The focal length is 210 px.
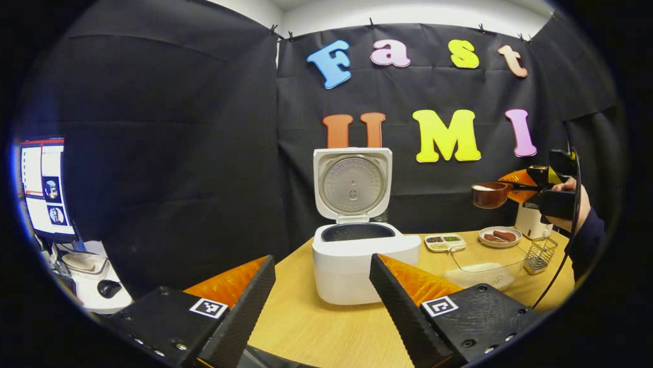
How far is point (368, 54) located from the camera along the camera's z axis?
0.945 meters

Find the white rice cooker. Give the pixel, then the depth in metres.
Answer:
(355, 262), 0.344 metres

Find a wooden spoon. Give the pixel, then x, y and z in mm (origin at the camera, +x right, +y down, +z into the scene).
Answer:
(489, 194), at (283, 29, 271)

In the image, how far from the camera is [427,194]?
3.018 ft

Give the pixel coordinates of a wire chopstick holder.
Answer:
(539, 254)

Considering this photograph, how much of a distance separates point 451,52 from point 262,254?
5.594 feet

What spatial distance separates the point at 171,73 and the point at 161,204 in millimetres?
596

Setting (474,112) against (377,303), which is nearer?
(377,303)

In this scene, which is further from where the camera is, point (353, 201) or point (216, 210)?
point (216, 210)

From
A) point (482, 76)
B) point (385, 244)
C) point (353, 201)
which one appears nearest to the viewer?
point (385, 244)

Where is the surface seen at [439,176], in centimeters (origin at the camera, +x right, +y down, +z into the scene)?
(55.9, -3.4, 90.1)

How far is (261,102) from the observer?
3.217ft

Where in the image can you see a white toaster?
[531, 220]

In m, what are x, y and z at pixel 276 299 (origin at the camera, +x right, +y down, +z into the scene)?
(-0.124, 0.328, 0.423)

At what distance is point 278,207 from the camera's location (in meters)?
1.106

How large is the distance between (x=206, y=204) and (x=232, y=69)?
74.7cm

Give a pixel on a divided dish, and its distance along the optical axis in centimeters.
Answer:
(445,242), 67.6 centimeters

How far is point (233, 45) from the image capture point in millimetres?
744

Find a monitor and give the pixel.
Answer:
[45,188]

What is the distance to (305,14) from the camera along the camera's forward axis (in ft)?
3.509

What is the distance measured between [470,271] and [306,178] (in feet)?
2.902

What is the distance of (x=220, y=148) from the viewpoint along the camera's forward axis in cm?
81.0

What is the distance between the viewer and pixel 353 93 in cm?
100.7
